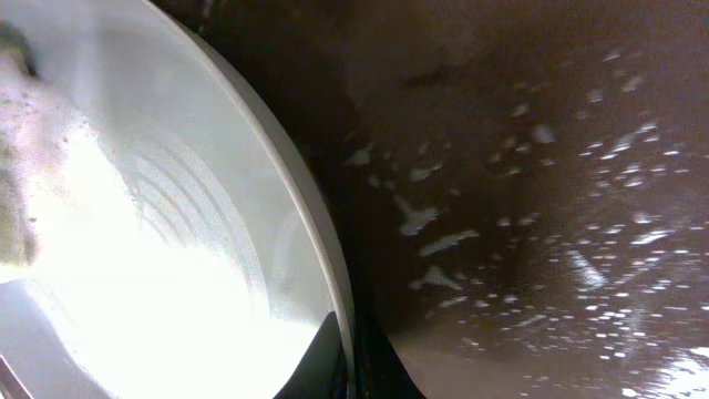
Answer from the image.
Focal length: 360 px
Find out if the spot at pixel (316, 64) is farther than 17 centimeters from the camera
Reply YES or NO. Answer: NO
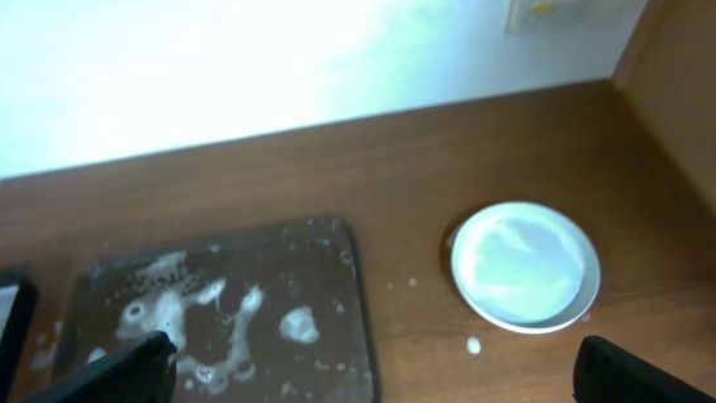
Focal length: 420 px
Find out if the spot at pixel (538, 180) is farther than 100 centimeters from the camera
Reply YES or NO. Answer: NO
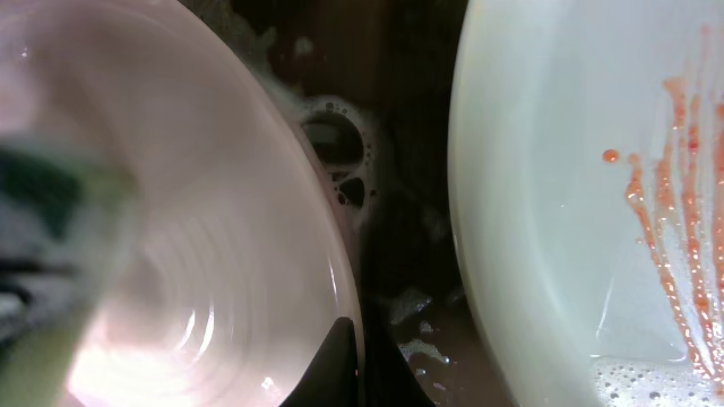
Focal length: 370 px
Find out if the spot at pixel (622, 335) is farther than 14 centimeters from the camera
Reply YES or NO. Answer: NO
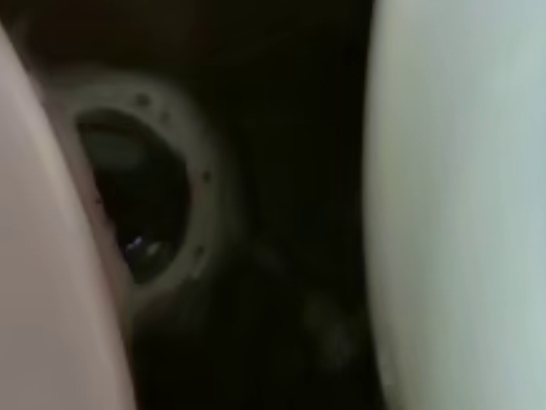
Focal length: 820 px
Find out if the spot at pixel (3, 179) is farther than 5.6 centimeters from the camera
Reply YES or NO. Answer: YES
